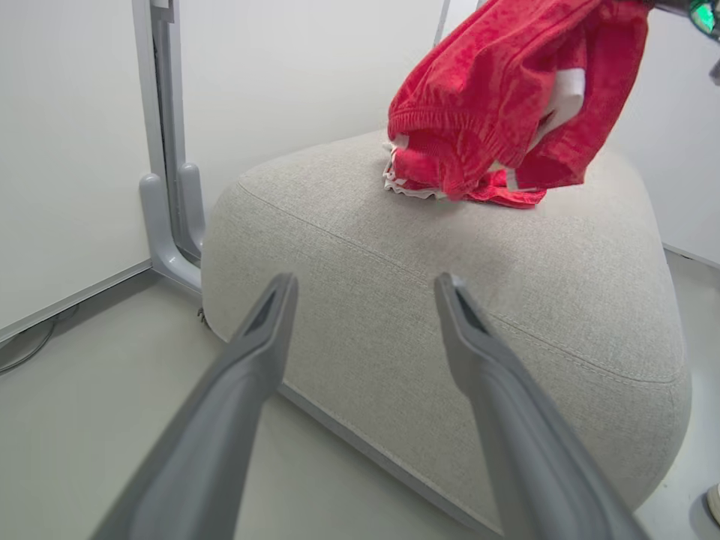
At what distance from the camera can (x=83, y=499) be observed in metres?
0.440

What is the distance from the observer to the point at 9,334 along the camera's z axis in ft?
1.743

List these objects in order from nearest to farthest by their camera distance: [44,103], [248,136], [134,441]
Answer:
[44,103] < [134,441] < [248,136]

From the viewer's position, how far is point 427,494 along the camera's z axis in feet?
1.454

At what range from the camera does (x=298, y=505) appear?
1.549ft

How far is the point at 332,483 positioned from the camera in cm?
50.0

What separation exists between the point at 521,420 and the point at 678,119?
1.396m

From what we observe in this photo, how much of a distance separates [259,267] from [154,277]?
483mm

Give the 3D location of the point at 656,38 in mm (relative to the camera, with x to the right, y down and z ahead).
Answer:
(833, -652, 931)

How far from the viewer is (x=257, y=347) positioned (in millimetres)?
81

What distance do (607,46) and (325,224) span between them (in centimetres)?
27.2

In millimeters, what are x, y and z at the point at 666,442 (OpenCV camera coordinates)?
(243, 137, 273)

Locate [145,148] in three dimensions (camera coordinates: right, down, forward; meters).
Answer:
(-0.346, -0.197, 0.593)

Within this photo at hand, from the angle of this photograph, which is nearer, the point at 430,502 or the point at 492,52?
the point at 492,52

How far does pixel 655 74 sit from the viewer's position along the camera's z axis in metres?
0.976

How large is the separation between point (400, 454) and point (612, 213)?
428 millimetres

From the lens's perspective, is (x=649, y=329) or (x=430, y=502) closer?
(x=649, y=329)

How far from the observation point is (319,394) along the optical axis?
1.442ft

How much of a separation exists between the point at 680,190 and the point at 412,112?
128.3 centimetres

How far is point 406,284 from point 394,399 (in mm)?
122

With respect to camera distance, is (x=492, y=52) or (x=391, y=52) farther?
(x=391, y=52)

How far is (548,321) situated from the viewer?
0.300 m

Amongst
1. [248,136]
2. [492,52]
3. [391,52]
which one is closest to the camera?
[492,52]
